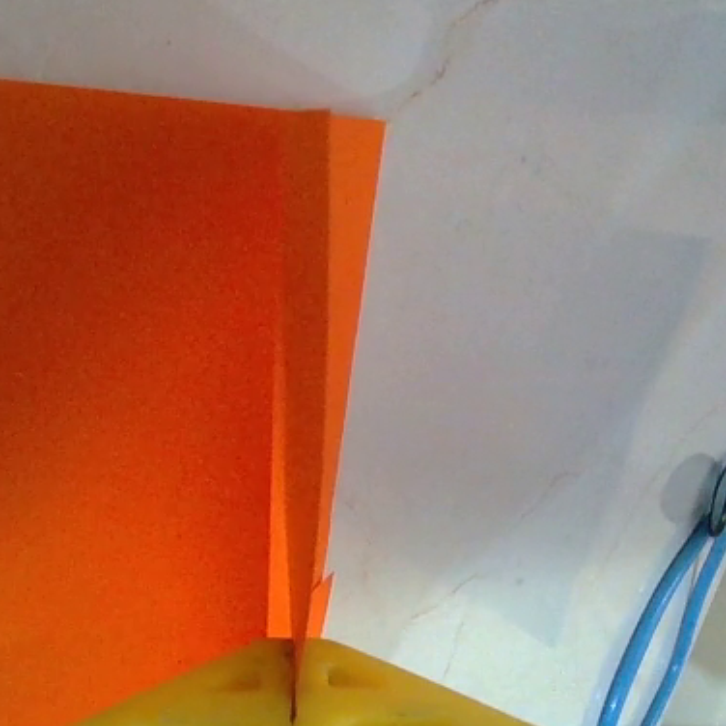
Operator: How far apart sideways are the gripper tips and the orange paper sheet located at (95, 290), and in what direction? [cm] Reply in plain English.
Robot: I'd say 2.8cm left.
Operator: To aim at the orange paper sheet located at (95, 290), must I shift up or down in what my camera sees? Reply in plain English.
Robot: Direction: up.
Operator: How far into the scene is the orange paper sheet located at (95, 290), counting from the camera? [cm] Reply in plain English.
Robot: Close to 10.7cm.
